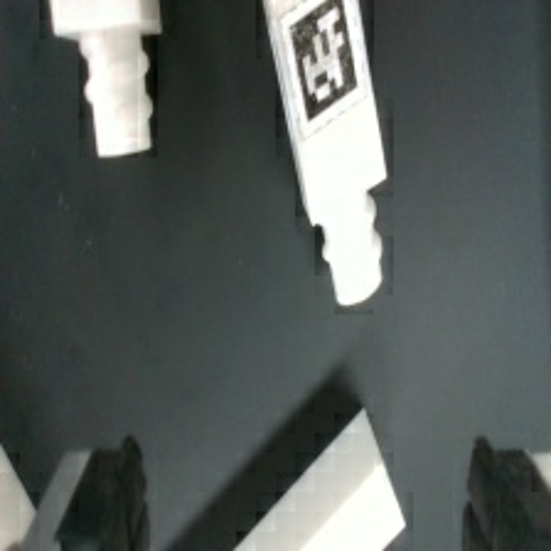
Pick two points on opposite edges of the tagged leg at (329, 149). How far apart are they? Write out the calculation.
Physical span ≈ 3.1 cm
Edges: (294, 155), (379, 141)
Span in pixels = √((379 - 294)² + (155 - 141)²) = 86 px
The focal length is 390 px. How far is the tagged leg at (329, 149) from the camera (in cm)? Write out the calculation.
Distance = focal length × physical span / span in pixels = 390 × 3.1 / 86 = 14.1 cm
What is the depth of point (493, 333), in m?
0.192
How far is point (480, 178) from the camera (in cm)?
18.0
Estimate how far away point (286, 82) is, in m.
0.140
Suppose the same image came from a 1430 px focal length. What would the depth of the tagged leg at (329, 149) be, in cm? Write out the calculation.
Distance = focal length × physical span / span in pixels = 1430 × 3.1 / 86 = 51.5 cm
